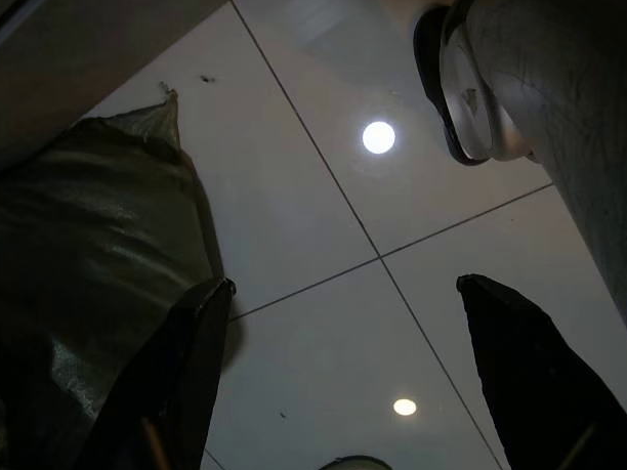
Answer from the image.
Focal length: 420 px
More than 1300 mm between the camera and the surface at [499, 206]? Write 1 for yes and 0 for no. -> 0
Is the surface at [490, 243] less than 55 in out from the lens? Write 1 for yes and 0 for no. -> 1
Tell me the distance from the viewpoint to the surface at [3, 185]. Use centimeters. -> 51.5 cm
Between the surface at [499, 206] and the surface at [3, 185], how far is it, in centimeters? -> 66.6 cm
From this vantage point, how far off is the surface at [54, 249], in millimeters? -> 478 mm
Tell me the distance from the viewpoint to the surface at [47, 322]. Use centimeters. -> 43.2 cm
